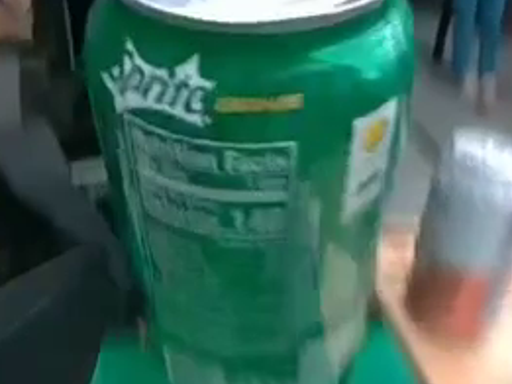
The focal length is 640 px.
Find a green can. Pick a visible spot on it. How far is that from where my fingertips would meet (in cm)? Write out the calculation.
Where the fingertips would meet: at (345, 274), depth ≈ 10.9 cm
Green can: at (252, 44), depth ≈ 11.0 cm
Forward = object depth - fingertip depth = 11.0 - 10.9 = 0.1 cm
Right of the fingertips ≈ -1.6 cm
Down from the fingertips ≈ -3.9 cm
Straight-line distance = √(forward² + right² + down²) = √(0.1² + (-1.6)² + (-3.9)²) = 4.2 cm
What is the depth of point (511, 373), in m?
0.380
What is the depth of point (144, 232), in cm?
13.8
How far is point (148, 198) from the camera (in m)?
0.130
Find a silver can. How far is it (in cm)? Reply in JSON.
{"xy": [481, 210], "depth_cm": 36.4}
